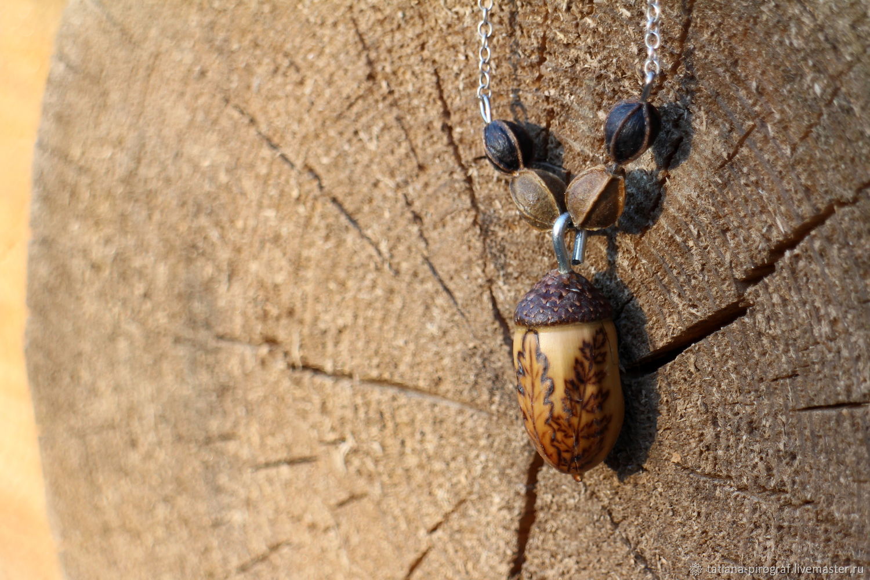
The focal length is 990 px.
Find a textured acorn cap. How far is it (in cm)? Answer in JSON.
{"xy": [562, 301], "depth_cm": 13.3}
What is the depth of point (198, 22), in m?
0.169
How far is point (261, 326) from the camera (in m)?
0.173
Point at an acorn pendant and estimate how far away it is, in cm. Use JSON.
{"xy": [567, 371], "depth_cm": 13.4}
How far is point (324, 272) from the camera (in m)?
0.163
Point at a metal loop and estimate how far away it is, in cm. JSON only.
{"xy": [560, 245], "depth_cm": 13.7}
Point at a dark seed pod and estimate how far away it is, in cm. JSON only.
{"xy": [631, 130], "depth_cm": 12.7}
